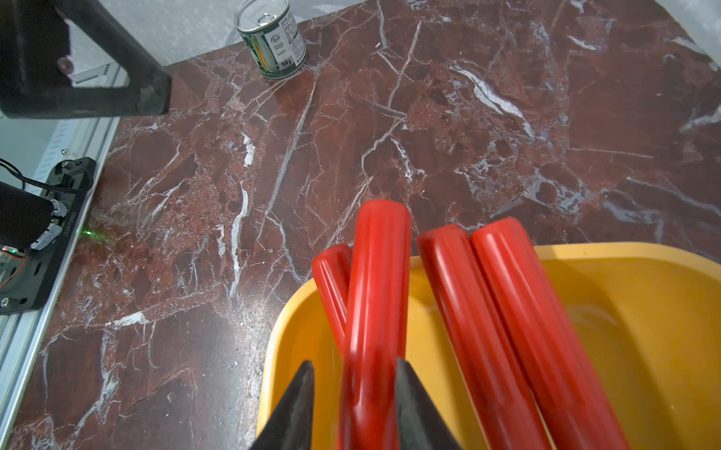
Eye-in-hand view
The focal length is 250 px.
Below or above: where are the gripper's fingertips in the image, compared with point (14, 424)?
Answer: above
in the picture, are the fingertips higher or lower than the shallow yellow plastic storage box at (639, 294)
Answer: lower
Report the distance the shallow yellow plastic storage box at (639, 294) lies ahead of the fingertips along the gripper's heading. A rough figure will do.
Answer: 5 cm
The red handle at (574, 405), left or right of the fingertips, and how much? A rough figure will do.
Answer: right by 9 cm
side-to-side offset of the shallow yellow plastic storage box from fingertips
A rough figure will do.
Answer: right by 16 cm
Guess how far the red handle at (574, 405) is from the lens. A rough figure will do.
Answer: 10 cm
